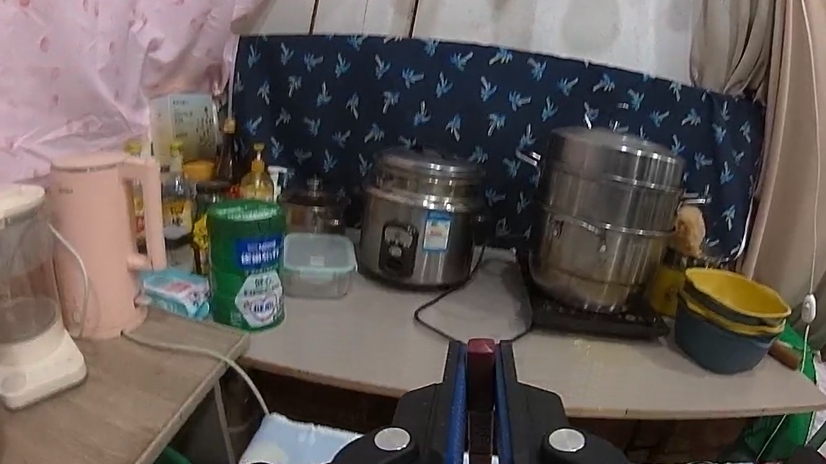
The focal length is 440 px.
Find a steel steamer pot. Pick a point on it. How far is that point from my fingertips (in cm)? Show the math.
Where the fingertips would meet: pixel (479, 352), depth ≈ 13.1 cm
Steel steamer pot: pixel (608, 197), depth ≈ 73.3 cm
Ahead = object depth − fingertip depth = 73.3 − 13.1 = 60.2 cm
Right of the fingertips ≈ 22.0 cm
Down from the fingertips ≈ -10.2 cm
Distance = √(ahead² + right² + down²) = √(60.2² + 22.0² + (-10.2)²) = 64.9 cm
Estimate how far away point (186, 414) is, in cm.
38.9
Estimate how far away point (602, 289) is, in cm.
78.8
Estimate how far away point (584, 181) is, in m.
0.75
